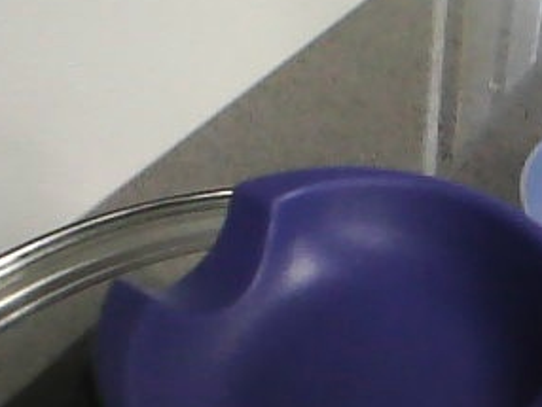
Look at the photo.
Query: The surface at (385, 281) or the surface at (349, 139): which one is farther away from the camera?
Result: The surface at (349, 139).
Query: Out of the surface at (355, 233) and the surface at (124, 366), which is closer in?
Result: The surface at (124, 366).
Query: What distance is the surface at (527, 262) from the camera at? Roughly is fine.
Result: 11 cm.
Query: How far does the camera sit from the surface at (177, 301)? Roughly is fine.
Result: 11 cm.
Query: Depth of the surface at (105, 375) from the viewer? Roughly is fine.
Result: 10 cm.
